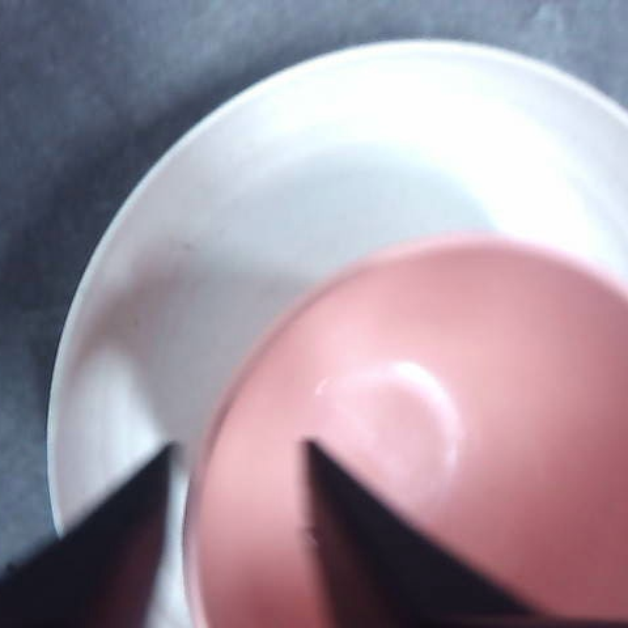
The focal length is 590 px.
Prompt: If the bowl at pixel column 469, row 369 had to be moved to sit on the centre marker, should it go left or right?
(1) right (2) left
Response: (2) left

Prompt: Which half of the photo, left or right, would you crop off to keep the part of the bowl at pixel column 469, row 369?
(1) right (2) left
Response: (2) left

